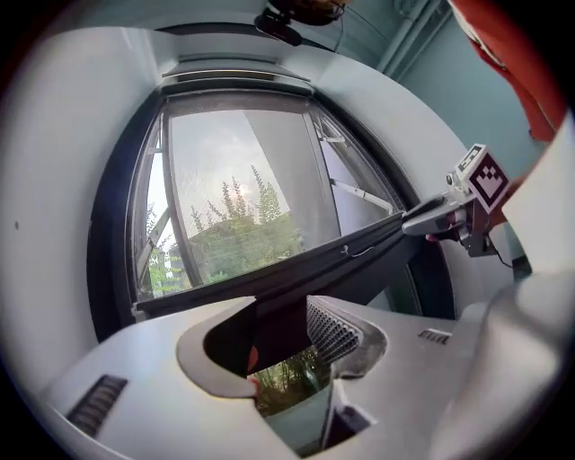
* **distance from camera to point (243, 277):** 0.160 meters.
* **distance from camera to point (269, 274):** 0.171 meters.
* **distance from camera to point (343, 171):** 0.574 meters.
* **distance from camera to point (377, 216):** 0.501 meters.
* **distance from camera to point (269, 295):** 0.163 meters.
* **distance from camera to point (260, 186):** 0.549 meters.
